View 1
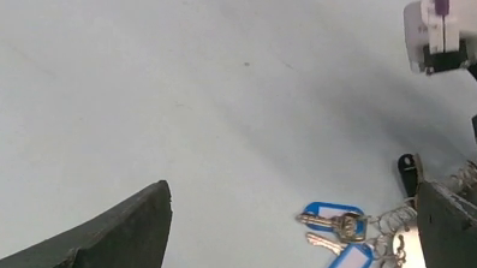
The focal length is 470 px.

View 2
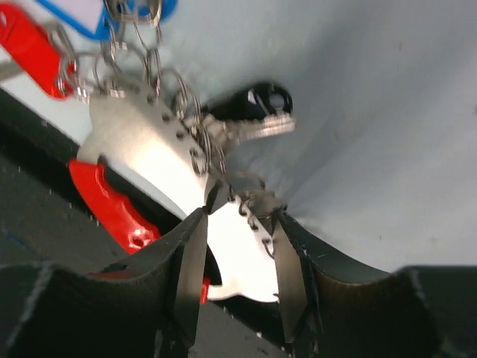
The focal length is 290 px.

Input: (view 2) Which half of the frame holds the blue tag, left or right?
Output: left
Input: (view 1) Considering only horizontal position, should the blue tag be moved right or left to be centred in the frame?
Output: left
